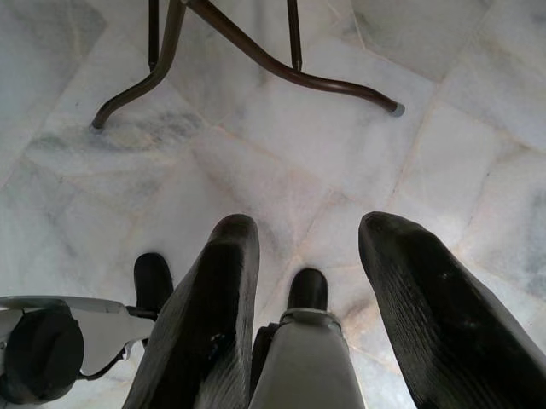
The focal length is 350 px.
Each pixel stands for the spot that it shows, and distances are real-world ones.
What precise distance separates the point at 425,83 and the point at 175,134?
525 mm

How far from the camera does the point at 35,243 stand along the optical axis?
718 millimetres

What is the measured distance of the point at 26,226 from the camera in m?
0.73

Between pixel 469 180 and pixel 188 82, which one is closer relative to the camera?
pixel 469 180

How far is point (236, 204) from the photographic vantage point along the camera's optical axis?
68.9 cm

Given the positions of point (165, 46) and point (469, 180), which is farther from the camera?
point (469, 180)

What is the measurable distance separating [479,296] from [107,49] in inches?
35.77

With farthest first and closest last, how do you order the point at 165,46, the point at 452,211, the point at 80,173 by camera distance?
the point at 80,173 > the point at 452,211 > the point at 165,46

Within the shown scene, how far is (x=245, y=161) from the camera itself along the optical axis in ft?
2.30

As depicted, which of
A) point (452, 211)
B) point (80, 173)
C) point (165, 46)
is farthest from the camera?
point (80, 173)

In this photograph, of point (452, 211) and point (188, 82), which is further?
point (188, 82)

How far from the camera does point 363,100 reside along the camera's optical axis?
699mm

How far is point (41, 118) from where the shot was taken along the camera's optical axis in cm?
76.9

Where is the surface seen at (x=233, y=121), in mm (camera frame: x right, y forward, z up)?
(-84, 718, 169)

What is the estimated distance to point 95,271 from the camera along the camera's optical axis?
2.278ft

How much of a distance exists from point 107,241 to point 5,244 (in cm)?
22.8

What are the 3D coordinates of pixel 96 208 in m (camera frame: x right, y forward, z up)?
(-0.368, 0.716, -0.012)

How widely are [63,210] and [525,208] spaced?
3.014 ft

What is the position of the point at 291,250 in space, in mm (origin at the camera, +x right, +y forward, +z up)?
(34, 663, -94)

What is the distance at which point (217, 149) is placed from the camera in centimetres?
71.1

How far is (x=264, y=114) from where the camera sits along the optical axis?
715mm

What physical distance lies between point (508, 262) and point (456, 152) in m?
0.22

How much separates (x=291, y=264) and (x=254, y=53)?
0.38 metres
